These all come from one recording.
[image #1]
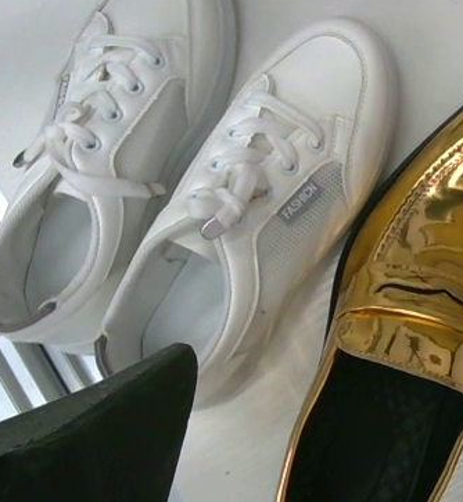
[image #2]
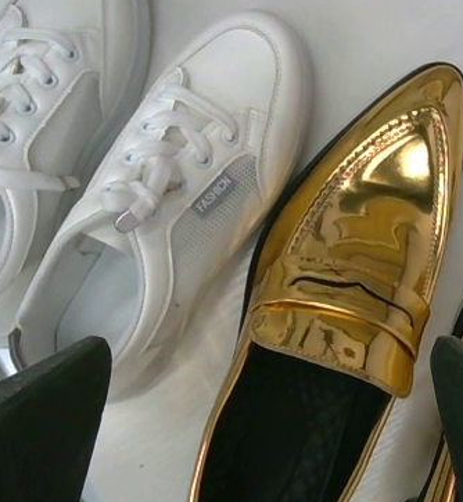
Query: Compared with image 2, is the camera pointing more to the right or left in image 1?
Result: Left
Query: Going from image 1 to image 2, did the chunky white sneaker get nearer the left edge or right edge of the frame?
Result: Left edge
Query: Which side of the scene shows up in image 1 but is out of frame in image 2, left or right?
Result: Left
